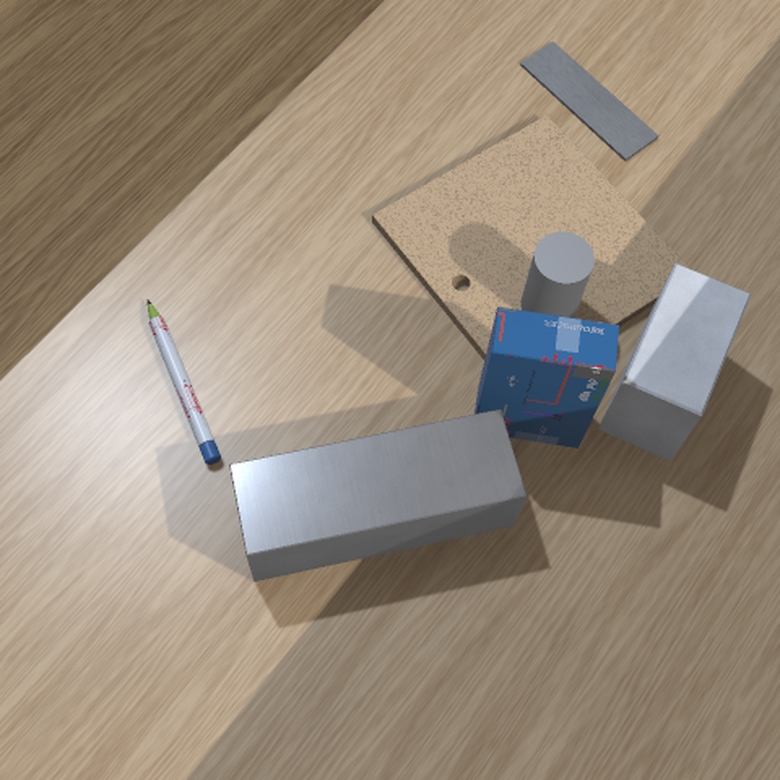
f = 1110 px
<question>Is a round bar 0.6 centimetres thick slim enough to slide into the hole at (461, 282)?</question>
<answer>yes</answer>
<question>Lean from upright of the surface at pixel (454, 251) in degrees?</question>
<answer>90°</answer>
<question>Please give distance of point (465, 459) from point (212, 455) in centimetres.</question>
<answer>16.4 centimetres</answer>
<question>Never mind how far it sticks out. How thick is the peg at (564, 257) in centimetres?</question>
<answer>3.8 centimetres</answer>
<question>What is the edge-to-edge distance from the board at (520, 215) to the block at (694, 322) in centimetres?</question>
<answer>0.6 centimetres</answer>
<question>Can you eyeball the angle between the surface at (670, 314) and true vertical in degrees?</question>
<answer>90°</answer>
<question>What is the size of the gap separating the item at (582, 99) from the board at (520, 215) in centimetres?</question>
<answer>2.2 centimetres</answer>
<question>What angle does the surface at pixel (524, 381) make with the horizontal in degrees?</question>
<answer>90°</answer>
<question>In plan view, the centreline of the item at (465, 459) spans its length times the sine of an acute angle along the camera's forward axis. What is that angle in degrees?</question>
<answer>13°</answer>
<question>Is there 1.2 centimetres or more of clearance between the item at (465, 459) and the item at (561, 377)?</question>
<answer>no</answer>
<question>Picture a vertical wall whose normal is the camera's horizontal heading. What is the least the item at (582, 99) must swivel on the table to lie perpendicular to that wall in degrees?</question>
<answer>43°</answer>
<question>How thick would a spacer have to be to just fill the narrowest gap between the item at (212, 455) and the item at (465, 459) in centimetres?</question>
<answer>2.6 centimetres</answer>
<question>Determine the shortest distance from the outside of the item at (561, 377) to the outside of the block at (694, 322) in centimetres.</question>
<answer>1.2 centimetres</answer>
